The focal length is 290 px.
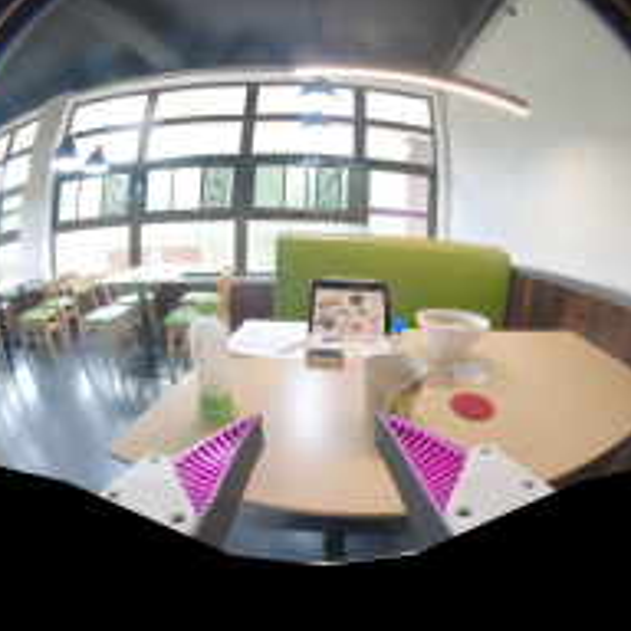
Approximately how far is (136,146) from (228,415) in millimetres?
3884

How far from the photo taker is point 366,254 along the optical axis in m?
1.397

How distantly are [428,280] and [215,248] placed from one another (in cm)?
270.3

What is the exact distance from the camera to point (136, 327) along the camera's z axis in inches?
90.10

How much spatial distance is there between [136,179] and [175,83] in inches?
55.36

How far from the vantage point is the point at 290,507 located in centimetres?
26.2

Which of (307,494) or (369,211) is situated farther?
(369,211)

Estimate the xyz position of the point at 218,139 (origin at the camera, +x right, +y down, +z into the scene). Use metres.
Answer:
(-1.228, -2.175, 2.950)

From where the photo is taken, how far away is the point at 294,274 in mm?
1426

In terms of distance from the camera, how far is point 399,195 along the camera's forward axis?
3522mm

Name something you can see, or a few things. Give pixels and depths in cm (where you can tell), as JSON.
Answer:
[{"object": "white bowl", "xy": [451, 336], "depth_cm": 62.4}, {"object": "green bottle", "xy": [205, 350], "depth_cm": 37.3}, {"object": "desk", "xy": [563, 399]}]

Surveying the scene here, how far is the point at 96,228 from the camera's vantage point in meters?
2.809

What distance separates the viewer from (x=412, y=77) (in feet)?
2.740

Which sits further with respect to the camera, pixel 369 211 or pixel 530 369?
pixel 369 211

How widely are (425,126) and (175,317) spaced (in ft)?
13.230

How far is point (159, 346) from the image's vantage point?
257.7cm

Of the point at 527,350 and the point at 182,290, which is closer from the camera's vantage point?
the point at 527,350

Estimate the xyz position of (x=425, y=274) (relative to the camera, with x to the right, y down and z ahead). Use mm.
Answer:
(575, -212, 1418)
